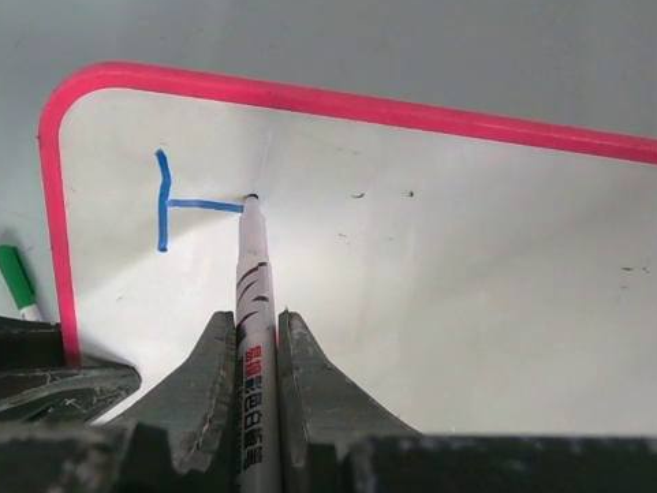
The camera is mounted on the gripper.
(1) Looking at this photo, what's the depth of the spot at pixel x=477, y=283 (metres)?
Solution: 0.219m
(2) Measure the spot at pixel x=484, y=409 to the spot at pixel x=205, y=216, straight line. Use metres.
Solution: 0.162m
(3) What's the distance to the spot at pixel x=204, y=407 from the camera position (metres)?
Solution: 0.083m
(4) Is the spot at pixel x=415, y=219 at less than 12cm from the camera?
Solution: No
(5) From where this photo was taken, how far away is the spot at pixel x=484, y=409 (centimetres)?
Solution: 27.3cm
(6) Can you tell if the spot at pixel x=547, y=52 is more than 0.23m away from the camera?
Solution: Yes
